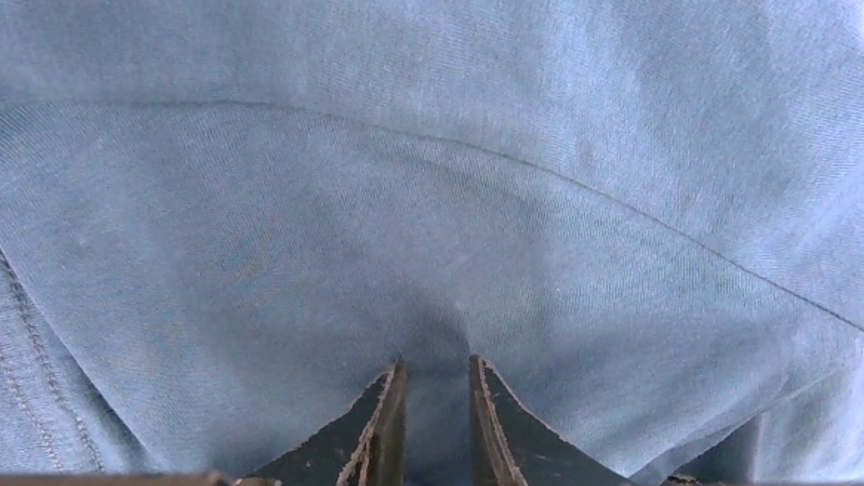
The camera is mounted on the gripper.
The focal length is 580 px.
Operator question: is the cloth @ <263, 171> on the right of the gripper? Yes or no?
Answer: No
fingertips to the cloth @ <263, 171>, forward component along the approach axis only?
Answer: About 1.4 cm
